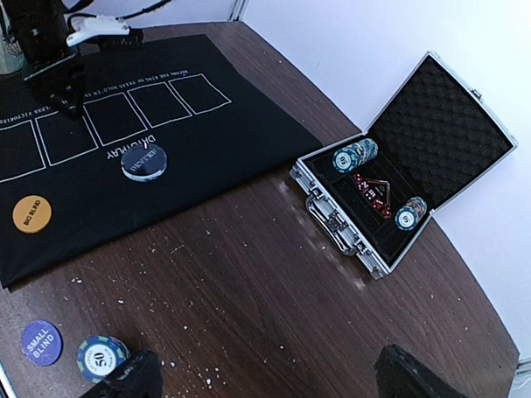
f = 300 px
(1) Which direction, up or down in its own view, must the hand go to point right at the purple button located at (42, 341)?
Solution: Down.
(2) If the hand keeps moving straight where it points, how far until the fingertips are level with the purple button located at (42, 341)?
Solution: 0.082 meters.
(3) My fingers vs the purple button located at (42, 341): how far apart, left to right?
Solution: 0.221 meters to the left.
